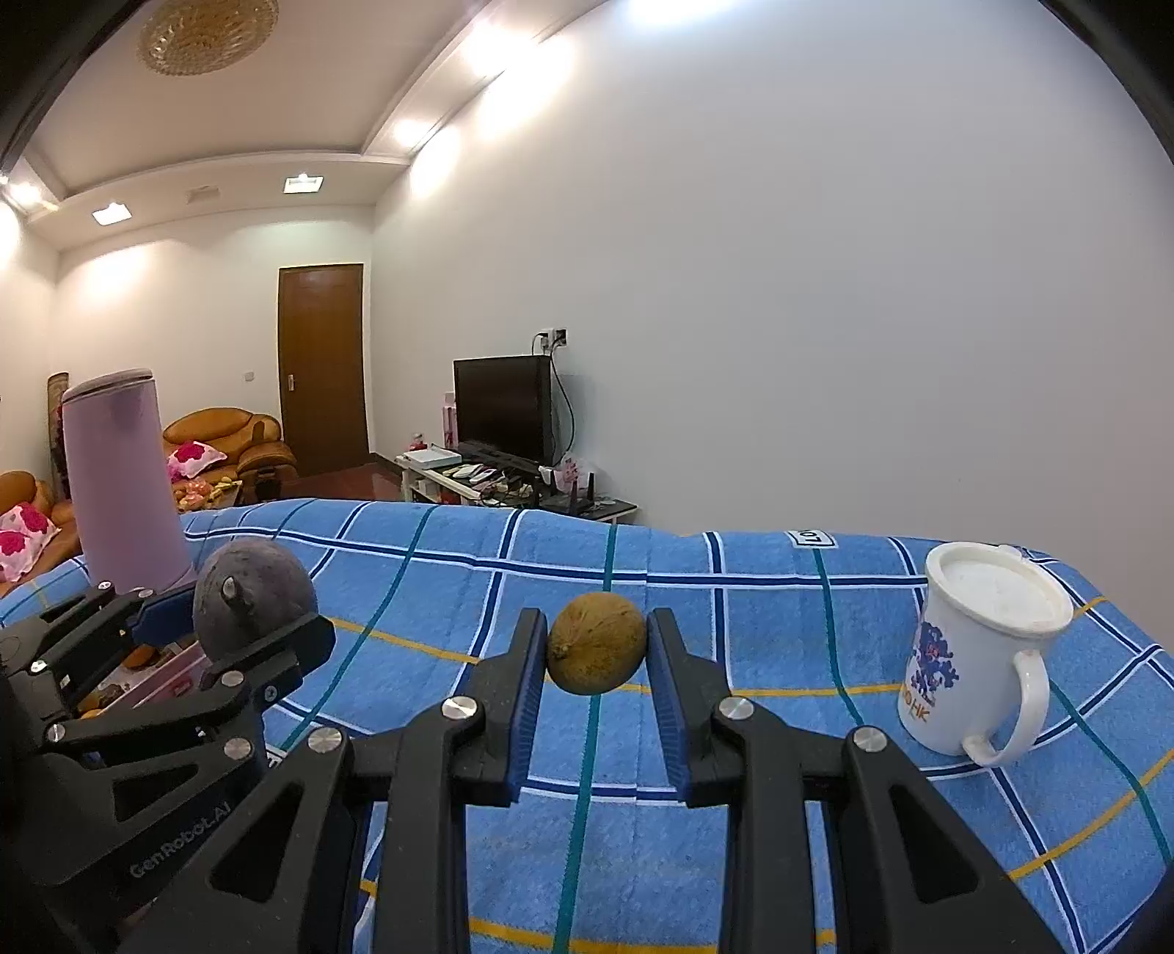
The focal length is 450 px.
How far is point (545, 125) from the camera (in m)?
1.56
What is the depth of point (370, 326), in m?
3.73
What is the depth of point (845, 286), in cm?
93.0
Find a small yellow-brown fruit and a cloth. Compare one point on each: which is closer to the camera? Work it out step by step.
Small yellow-brown fruit: pixel (596, 654), depth: about 10.7 cm
Cloth: pixel (660, 856), depth: about 14.1 cm
Compare the depths: 10.7 < 14.1
Closer to the camera: small yellow-brown fruit
